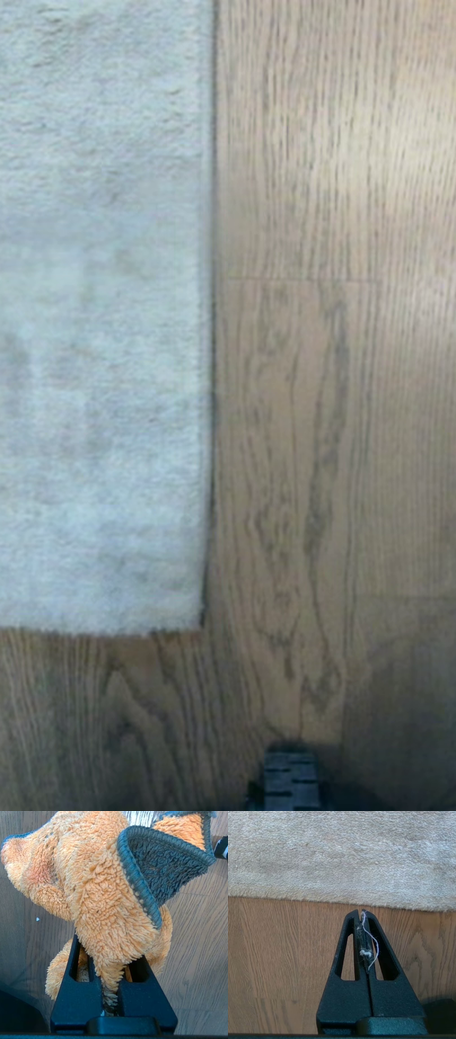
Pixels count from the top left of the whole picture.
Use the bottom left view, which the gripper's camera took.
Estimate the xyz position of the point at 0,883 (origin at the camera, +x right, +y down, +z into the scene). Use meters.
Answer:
(-0.226, -0.082, 0.376)

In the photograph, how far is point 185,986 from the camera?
1.761 feet

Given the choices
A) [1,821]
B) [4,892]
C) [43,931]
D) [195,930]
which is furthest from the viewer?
[195,930]

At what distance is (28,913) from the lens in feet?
1.33

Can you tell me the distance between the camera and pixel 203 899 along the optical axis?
447mm

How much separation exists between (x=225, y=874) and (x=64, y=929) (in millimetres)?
343

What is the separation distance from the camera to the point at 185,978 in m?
0.53

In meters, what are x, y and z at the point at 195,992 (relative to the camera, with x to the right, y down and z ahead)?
(0.203, 0.171, 0.548)

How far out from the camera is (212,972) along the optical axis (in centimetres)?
52.7

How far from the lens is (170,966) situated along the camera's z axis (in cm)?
50.6

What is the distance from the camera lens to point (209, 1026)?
1.982ft

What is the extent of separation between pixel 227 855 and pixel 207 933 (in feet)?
0.61

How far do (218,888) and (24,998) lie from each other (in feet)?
1.68

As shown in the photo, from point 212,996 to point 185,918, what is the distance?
245 mm

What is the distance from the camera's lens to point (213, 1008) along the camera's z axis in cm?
57.8

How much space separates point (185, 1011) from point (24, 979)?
1.411ft

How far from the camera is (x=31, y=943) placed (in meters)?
0.43

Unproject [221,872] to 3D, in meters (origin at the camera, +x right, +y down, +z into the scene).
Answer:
(0.206, -0.103, 0.428)

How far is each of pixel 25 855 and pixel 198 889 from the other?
1.253 ft

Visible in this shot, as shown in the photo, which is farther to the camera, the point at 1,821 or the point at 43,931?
the point at 43,931

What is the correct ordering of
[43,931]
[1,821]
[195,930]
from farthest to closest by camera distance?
[195,930]
[43,931]
[1,821]

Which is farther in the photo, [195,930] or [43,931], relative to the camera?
[195,930]
